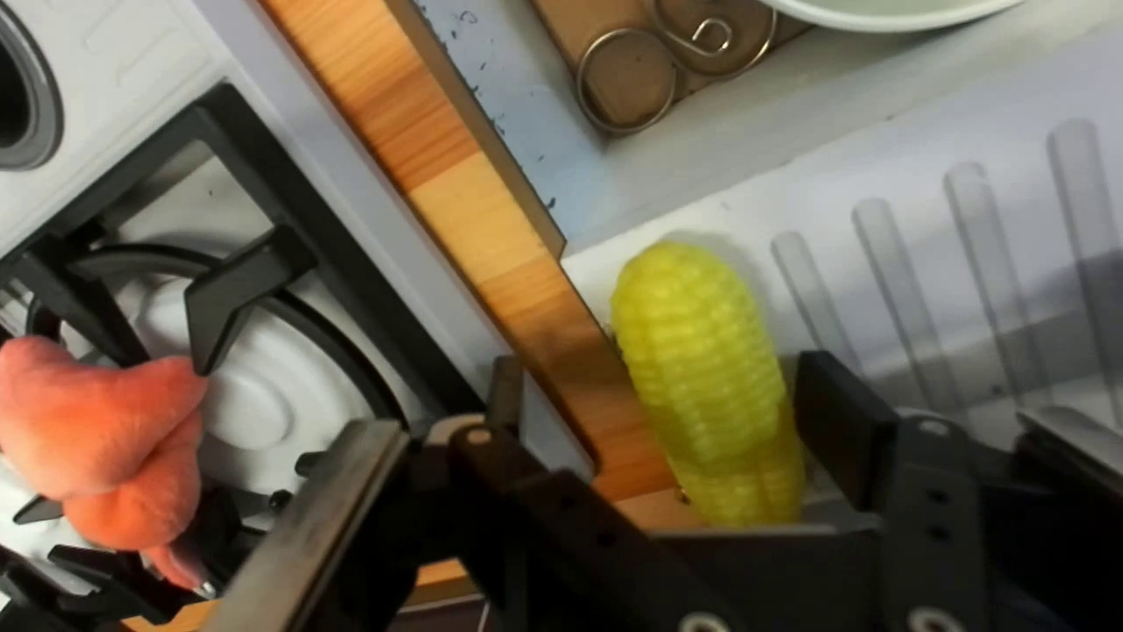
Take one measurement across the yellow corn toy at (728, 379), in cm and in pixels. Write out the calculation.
Actual size: about 3.4 cm
Edge pixels: (646, 414), (778, 359)
Size in the image = sqrt((778 - 646)^2 + (414 - 359)^2) = 143 px
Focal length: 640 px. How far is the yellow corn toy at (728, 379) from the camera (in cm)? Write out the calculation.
Depth = focal length * actual size / size in the image = 640 * 3.4 / 143 = 15.2 cm
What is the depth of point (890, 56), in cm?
15.6
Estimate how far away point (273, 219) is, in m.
0.140
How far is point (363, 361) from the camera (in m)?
0.159
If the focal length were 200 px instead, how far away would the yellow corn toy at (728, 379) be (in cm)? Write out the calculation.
Depth = focal length * actual size / size in the image = 200 * 3.4 / 143 = 4.8 cm
